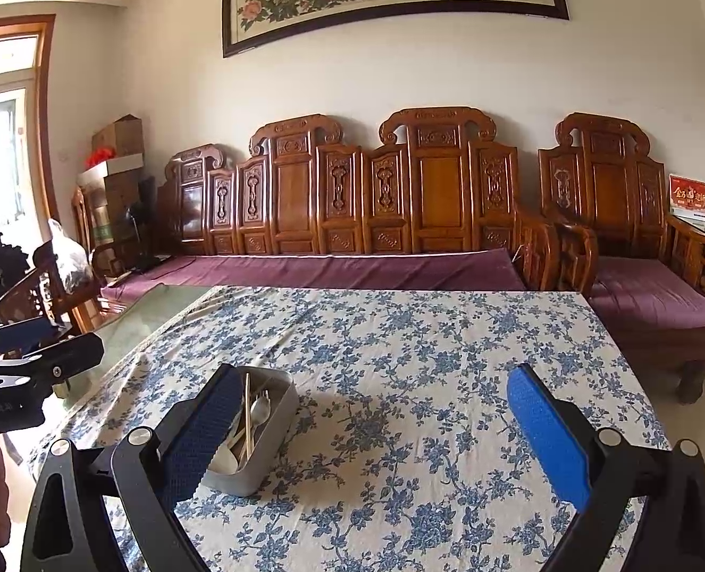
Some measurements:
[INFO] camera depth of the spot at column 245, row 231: 1.666 m.
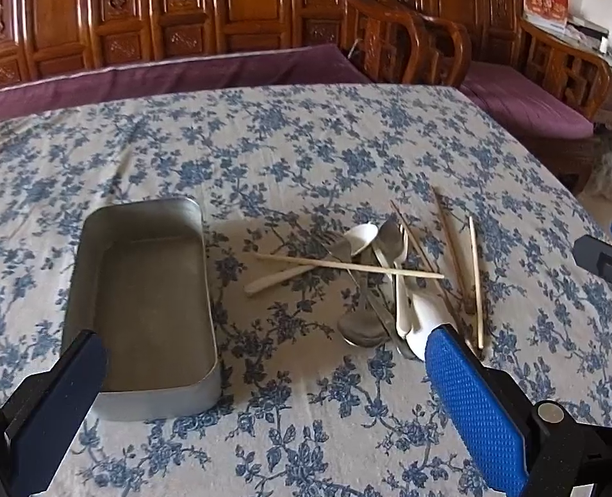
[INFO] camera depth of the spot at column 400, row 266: 0.407 m.
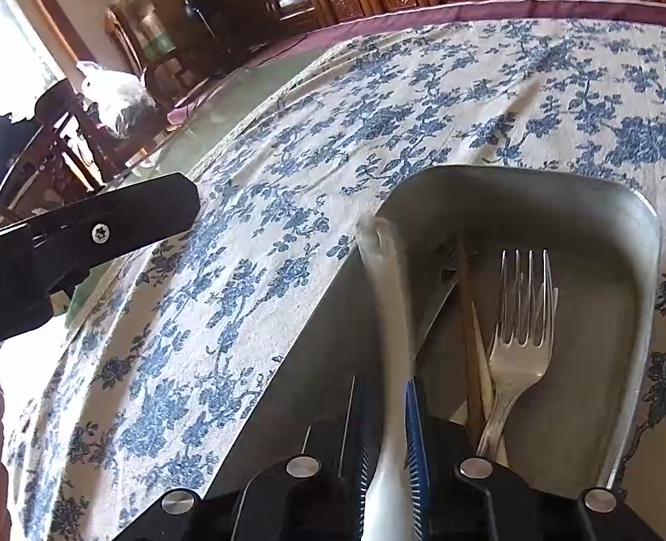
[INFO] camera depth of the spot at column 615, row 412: 0.124 m.
